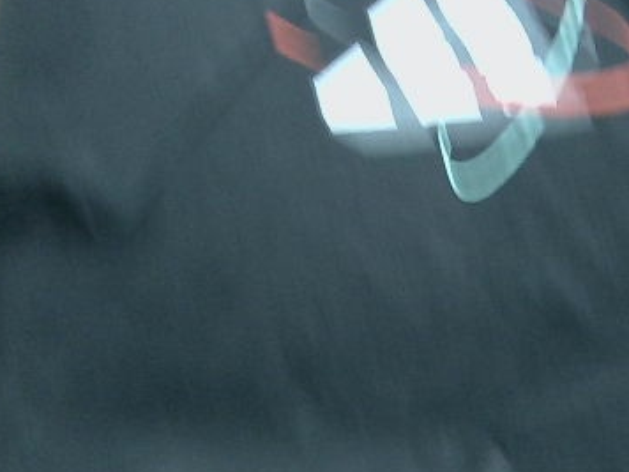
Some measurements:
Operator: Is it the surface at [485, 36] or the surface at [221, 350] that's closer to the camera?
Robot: The surface at [221, 350].
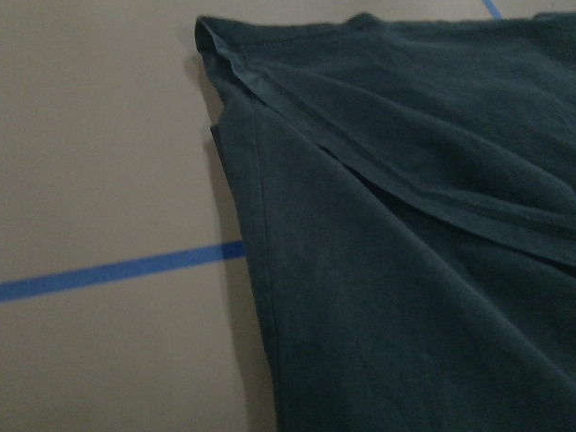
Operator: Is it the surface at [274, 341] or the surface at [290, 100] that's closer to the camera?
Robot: The surface at [274, 341].
